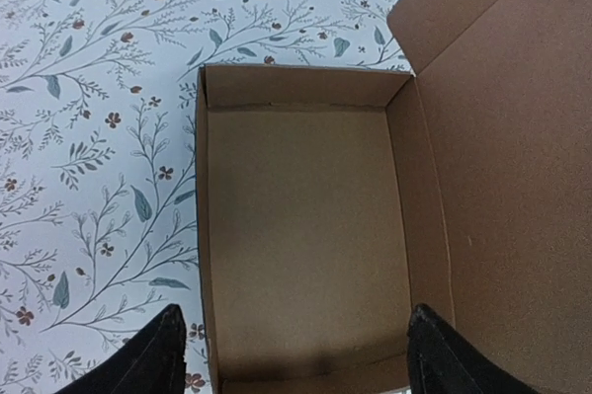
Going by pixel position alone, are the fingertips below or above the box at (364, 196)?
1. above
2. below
2
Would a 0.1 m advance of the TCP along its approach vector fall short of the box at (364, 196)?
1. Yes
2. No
1
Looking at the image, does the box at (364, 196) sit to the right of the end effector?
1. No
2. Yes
2
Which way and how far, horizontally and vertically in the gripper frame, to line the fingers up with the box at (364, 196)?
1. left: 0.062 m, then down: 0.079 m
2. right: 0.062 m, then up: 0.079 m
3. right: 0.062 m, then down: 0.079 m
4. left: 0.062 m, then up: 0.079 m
3
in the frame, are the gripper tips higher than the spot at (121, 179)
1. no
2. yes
1
